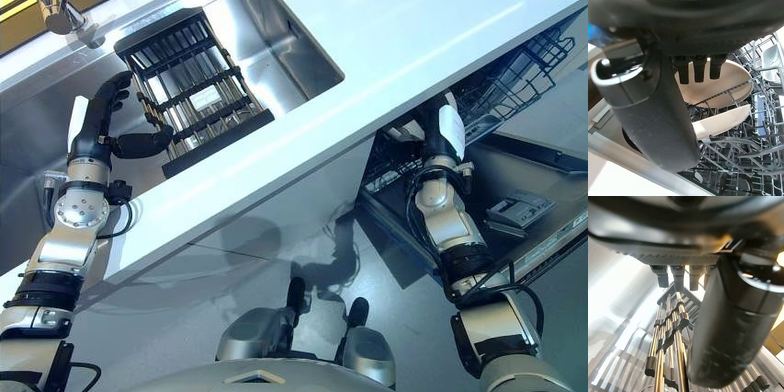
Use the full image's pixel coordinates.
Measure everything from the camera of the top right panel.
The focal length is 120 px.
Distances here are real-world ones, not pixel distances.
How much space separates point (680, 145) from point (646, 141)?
0.076 feet

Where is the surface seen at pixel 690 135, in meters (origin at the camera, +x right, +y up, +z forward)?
(0.004, -0.028, 0.090)

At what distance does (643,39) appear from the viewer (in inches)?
1.92

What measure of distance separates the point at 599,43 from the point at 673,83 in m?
0.035

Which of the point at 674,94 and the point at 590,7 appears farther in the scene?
the point at 674,94

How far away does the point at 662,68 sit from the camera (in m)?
0.057

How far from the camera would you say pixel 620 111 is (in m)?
0.059

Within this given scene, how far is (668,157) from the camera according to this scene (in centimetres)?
8.9

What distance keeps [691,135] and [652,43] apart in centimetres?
6.8

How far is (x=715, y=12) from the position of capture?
4.3 centimetres

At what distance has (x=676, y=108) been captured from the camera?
7.1 cm

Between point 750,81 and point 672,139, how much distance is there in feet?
0.885

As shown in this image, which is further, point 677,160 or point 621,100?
point 677,160

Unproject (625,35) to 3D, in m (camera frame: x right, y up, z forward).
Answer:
(-0.022, 0.023, 0.047)

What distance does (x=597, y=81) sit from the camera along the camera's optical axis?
0.052 m

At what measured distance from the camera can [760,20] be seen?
0.046 m

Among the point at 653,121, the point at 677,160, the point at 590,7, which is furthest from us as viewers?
the point at 677,160

